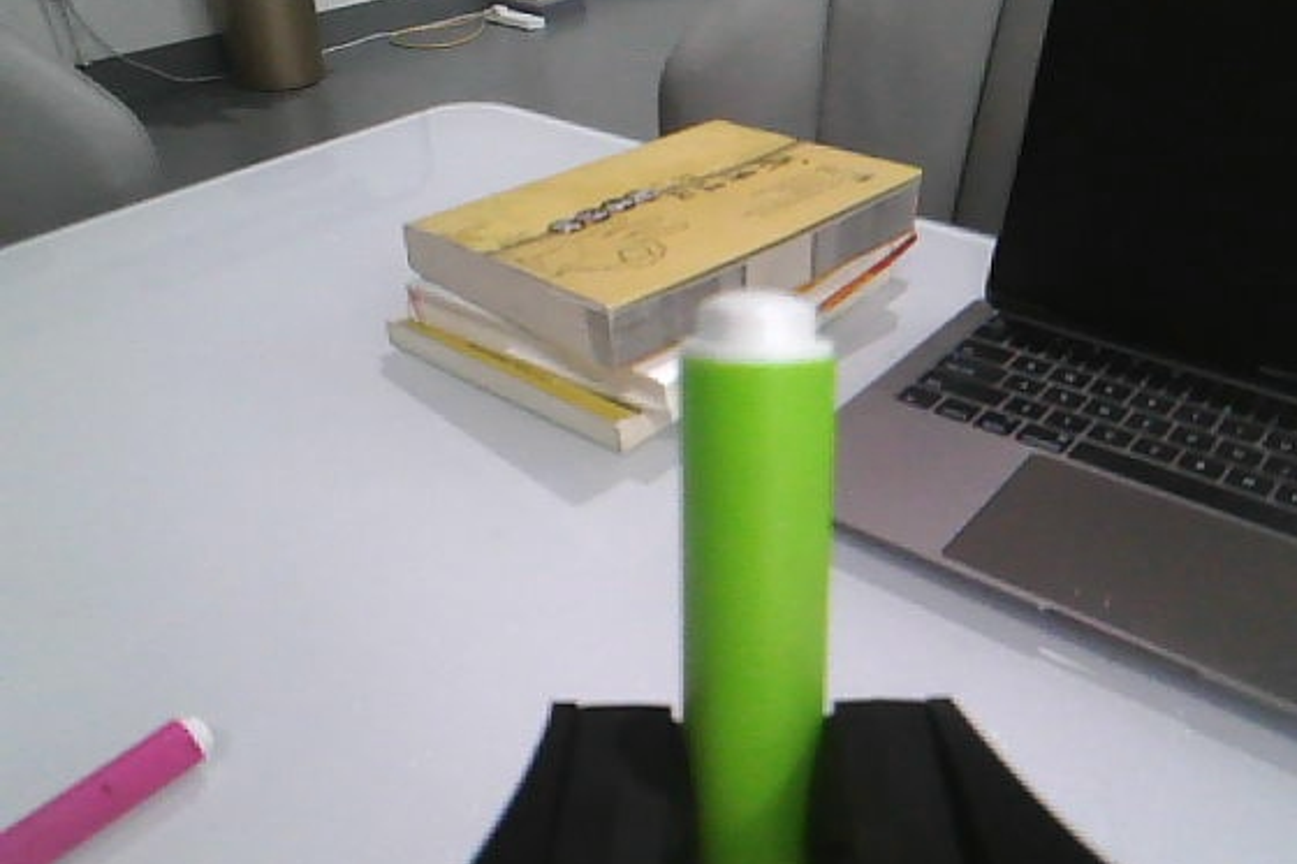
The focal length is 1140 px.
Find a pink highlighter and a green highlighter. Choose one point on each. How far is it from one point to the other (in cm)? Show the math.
Pink highlighter: at (163, 756), depth ~ 33.0 cm
Green highlighter: at (758, 362), depth ~ 9.4 cm
Gap across the image ~ 18.8 cm
Depth gap = 33.0 - 9.4 = 23.6 cm
Straight-line distance = sqrt(gap across the image**2 + depth gap**2) = sqrt(18.8**2 + 23.6**2) = 30.2 cm
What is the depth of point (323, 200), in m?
0.70
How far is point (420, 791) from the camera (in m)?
0.34
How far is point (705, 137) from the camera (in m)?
0.62
